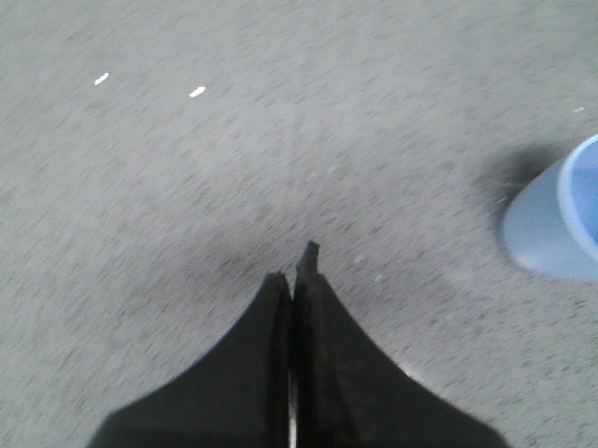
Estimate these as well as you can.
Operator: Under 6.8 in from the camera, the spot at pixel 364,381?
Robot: Yes.
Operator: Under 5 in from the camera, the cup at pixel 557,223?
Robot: No.
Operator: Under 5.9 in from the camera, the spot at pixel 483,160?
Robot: No.
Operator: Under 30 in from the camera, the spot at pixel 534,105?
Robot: Yes.
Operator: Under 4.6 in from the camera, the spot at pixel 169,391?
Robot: Yes.
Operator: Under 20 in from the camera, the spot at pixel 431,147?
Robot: Yes.
